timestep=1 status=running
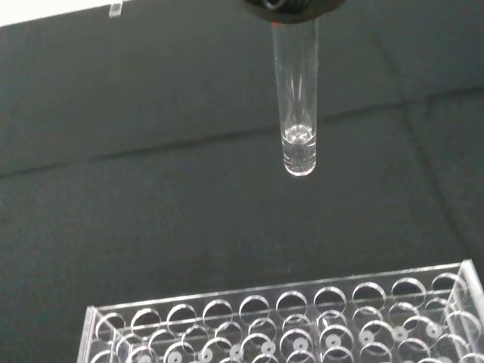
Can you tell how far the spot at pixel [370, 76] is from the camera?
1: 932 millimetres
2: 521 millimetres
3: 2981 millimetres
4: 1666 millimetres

2: 521 millimetres

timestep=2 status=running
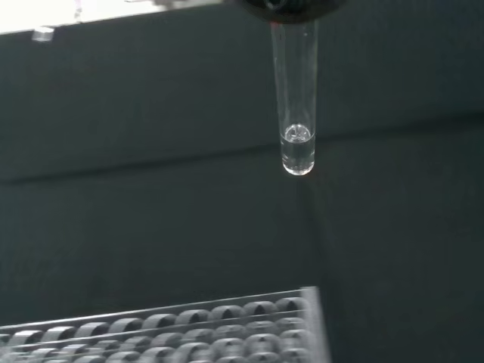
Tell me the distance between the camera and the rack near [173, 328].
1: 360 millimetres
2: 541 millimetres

1: 360 millimetres

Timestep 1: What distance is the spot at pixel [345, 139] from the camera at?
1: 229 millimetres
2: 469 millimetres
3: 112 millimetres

2: 469 millimetres

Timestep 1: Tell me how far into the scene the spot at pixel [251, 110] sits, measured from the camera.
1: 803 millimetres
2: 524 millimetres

2: 524 millimetres

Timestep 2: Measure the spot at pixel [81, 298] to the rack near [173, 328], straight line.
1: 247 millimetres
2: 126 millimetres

2: 126 millimetres

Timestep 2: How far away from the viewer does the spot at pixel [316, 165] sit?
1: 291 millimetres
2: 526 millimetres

2: 526 millimetres

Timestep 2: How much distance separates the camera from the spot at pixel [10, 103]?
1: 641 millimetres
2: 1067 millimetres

1: 641 millimetres

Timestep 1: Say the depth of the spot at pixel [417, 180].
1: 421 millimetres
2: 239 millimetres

1: 421 millimetres

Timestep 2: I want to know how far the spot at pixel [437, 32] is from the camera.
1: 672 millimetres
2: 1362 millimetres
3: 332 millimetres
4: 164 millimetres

1: 672 millimetres

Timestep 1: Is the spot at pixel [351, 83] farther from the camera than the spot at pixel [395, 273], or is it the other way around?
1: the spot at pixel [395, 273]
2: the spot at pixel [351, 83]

2: the spot at pixel [351, 83]

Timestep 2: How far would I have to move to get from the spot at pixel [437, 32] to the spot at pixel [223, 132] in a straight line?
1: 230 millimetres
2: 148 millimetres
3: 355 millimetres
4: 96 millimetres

3: 355 millimetres

